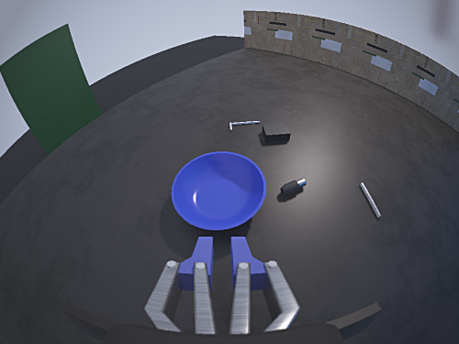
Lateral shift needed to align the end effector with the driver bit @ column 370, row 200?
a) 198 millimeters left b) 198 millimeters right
b

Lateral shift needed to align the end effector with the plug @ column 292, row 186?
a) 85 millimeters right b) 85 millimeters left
a

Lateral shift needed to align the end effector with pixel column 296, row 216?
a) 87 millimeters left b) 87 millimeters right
b

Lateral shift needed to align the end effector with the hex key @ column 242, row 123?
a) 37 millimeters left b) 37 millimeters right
b

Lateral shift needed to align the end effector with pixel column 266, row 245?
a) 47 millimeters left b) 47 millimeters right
b

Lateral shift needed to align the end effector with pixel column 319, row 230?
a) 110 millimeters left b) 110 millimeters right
b

